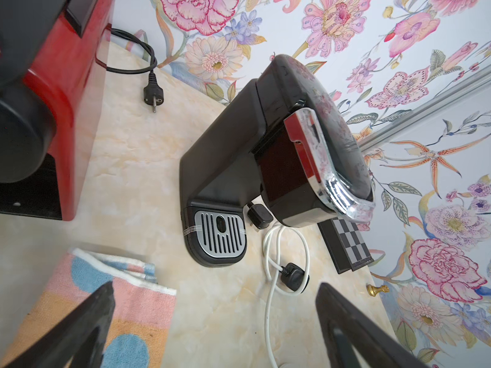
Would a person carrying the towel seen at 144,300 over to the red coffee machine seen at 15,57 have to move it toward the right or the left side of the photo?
left
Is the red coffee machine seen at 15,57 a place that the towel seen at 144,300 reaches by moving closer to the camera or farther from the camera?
closer
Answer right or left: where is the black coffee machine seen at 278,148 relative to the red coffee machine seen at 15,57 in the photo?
right
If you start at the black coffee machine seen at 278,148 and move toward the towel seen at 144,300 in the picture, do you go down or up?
down
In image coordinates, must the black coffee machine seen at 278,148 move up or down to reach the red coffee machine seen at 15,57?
up
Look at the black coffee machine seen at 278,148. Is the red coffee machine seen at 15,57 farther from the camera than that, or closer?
closer
